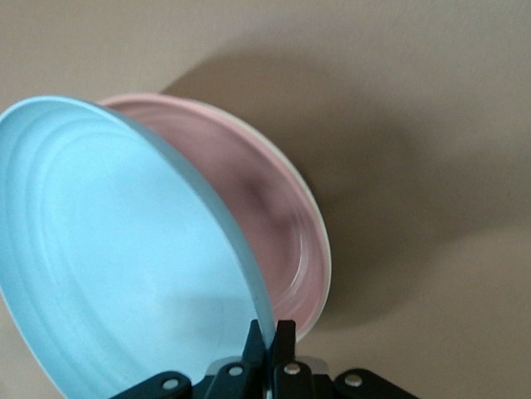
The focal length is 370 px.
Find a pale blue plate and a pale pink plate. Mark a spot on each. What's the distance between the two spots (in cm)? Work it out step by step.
Pale blue plate: at (114, 260), depth ≈ 19.3 cm
Pale pink plate: at (268, 211), depth ≈ 22.2 cm
Difference in the image plane ≈ 8.3 cm
Depth difference = 22.2 − 19.3 = 2.9 cm
Distance = √(difference in the image plane² + depth difference²) = √(8.3² + 2.9²) = 8.8 cm
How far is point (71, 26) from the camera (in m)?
0.230
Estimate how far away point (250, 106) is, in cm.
21.7
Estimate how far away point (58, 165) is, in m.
0.172
